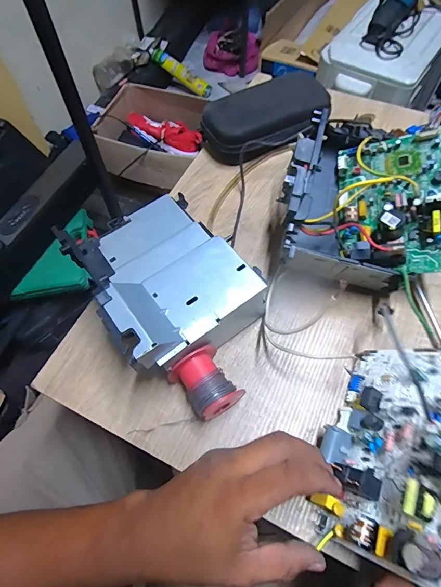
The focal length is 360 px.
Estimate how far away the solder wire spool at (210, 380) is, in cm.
34.3
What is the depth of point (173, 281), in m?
0.34
